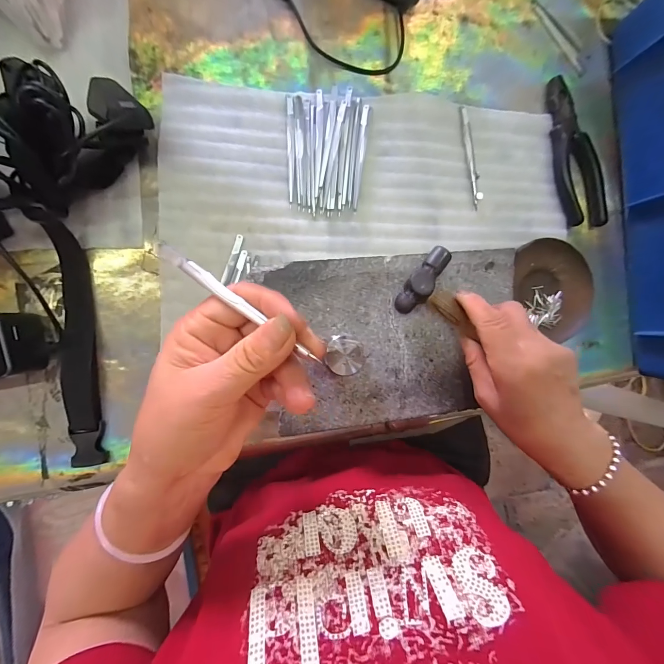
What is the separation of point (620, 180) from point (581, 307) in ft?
0.52

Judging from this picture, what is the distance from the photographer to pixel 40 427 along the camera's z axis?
0.31 m

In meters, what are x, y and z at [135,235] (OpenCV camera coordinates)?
(-0.187, -0.092, 0.317)

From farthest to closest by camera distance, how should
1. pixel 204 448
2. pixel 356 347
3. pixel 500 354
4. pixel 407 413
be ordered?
pixel 407 413 → pixel 356 347 → pixel 500 354 → pixel 204 448

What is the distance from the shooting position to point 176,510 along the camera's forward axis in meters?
0.21

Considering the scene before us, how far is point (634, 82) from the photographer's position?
357mm

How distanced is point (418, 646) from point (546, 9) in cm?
60.3

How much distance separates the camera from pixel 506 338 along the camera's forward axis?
247 mm

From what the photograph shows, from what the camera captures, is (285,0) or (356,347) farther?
(285,0)

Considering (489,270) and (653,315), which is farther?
(653,315)

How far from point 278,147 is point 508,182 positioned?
0.837 feet

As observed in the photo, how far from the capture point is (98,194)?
308mm

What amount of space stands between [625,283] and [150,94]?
0.55m

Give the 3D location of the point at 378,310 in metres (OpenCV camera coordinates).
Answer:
(0.042, -0.019, 0.300)

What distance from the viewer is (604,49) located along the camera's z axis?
1.260 feet

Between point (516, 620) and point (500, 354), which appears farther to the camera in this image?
point (500, 354)

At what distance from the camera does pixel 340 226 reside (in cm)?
34.5

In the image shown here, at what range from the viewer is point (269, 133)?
13.06 inches

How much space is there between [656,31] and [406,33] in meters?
0.24

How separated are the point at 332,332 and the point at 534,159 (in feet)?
1.02

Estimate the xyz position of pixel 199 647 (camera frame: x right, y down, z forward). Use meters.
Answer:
(-0.077, 0.185, 0.196)

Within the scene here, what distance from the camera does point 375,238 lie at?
35.1 centimetres

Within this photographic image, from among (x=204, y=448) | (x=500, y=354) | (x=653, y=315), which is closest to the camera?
(x=204, y=448)
